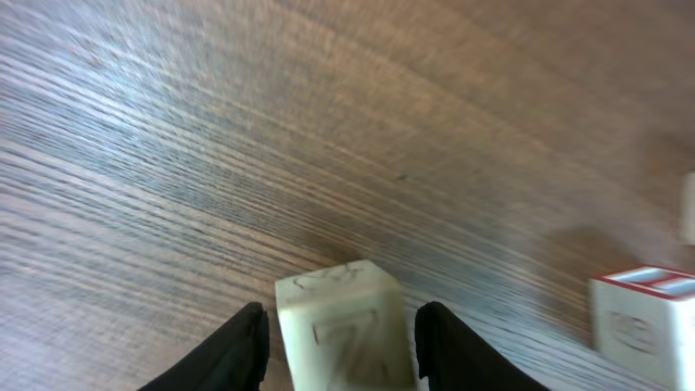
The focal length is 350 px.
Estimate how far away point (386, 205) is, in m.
0.119
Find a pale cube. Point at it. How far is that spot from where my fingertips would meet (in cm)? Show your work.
Where the fingertips would meet: pixel (345, 321), depth ≈ 9.5 cm
Pale cube: pixel (341, 300), depth ≈ 8.4 cm
Forward = object depth − fingertip depth = 8.4 − 9.5 = -1.1 cm
Right of the fingertips ≈ -0.1 cm
Down from the fingertips ≈ -0.9 cm
Total distance = √(forward² + right² + down²) = √((-1.1)² + (-0.1)² + (-0.9)²) = 1.4 cm
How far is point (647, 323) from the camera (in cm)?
11.5
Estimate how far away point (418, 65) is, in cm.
12.0
